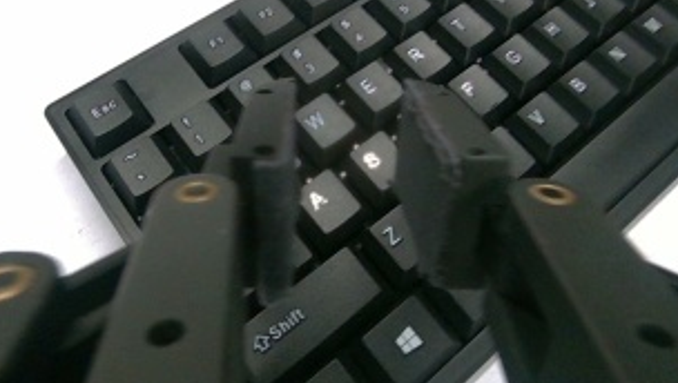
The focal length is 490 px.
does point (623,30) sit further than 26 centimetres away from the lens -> No.
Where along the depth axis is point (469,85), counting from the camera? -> About 14.2 centimetres.
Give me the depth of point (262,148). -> Maybe 7.8 centimetres.
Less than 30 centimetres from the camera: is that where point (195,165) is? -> Yes.
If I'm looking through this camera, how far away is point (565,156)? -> Its depth is about 14.2 centimetres.
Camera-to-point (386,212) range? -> The depth is 13.1 centimetres.
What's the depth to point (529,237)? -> That's 6.8 centimetres.
